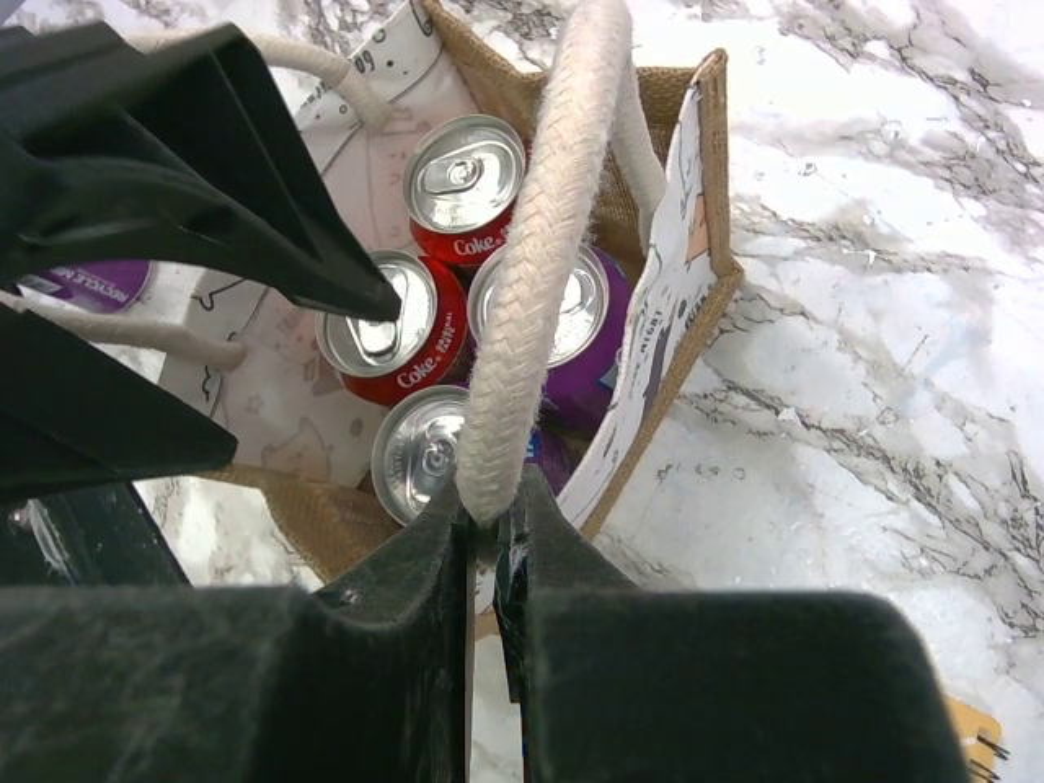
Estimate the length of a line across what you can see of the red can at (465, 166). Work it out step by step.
Physical span ≈ 6.1 cm
Edge pixels: (439, 259), (481, 115)
Span in pixels = √((481 − 439)² + (259 − 115)²) = 150 px
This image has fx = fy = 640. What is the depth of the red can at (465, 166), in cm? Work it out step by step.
Distance = focal length × physical span ÷ span in pixels = 640 × 6.1 ÷ 150 = 26.0 cm
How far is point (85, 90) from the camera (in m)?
0.10
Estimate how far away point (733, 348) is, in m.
0.33
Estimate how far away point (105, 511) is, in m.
0.41
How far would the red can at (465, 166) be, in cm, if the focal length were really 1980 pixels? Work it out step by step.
Distance = focal length × physical span ÷ span in pixels = 1980 × 6.1 ÷ 150 = 80.5 cm
